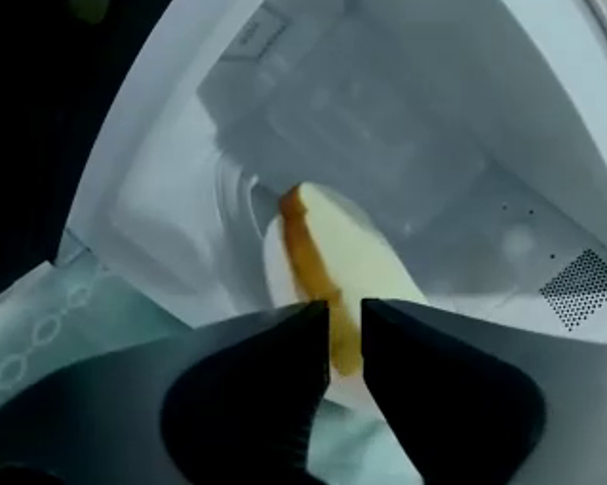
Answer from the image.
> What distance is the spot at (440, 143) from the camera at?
approximately 31.6 centimetres
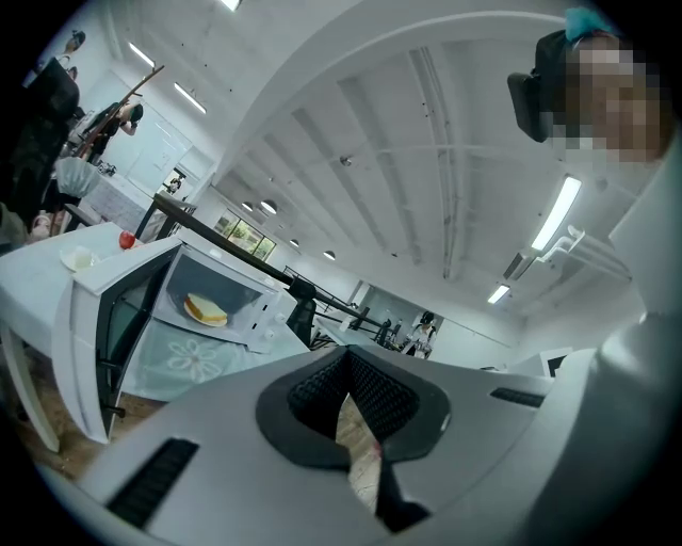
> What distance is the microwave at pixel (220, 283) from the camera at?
approximately 56.3 centimetres
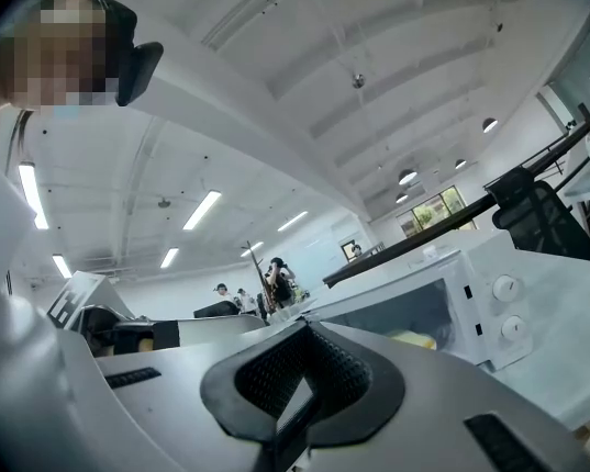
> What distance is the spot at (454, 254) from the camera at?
approximately 19.3 centimetres
